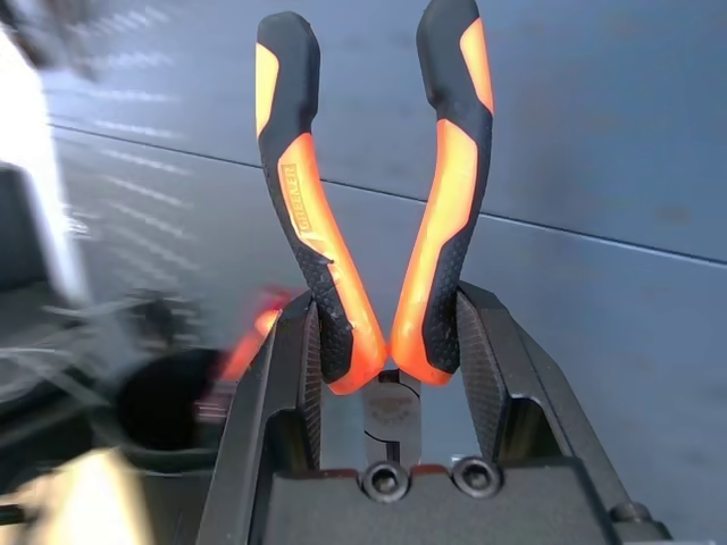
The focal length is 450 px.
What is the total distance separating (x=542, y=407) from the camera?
0.248 ft

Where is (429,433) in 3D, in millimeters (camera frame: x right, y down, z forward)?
(35, 80, 220)

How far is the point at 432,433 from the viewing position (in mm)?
219

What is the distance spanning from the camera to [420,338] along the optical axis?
10.7cm

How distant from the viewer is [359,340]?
104 millimetres

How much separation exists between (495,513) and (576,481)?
1.3 cm

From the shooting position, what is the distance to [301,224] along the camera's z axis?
0.341 feet

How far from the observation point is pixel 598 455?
68mm

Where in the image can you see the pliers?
(442, 199)

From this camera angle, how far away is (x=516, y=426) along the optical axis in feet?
0.264

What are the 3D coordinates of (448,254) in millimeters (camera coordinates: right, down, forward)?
(21, -4, 103)

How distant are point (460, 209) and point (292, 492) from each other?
68 mm

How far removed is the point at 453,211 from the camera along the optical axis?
102 mm
